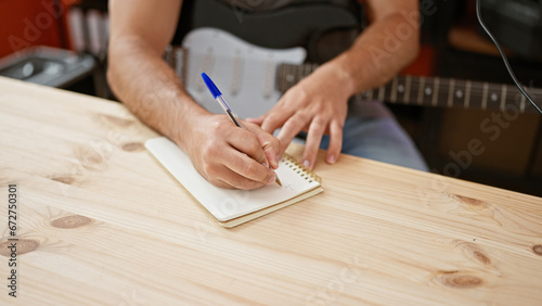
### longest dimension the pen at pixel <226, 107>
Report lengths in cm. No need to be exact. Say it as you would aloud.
fourteen centimetres

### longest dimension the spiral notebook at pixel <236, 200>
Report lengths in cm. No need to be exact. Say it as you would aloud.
eighteen centimetres

